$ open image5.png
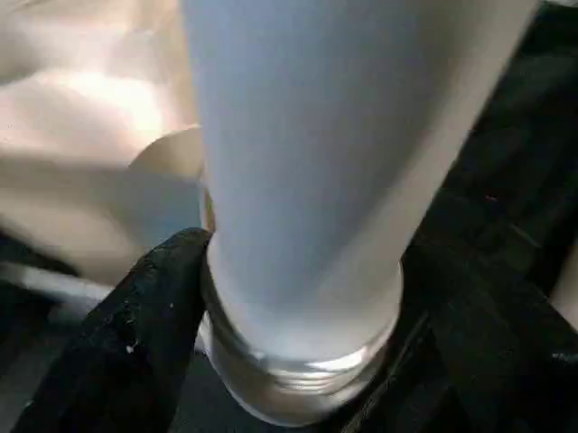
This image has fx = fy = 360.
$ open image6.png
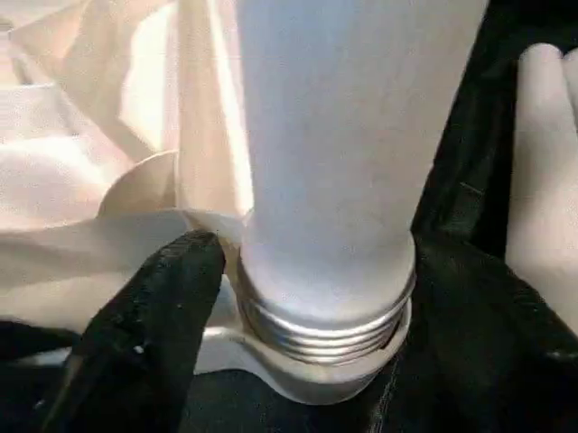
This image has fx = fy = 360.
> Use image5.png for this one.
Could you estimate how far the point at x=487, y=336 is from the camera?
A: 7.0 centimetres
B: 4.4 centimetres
A
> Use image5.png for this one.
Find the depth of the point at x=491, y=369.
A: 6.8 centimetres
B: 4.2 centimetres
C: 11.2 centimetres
A
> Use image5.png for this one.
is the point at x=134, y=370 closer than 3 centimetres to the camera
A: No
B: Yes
A
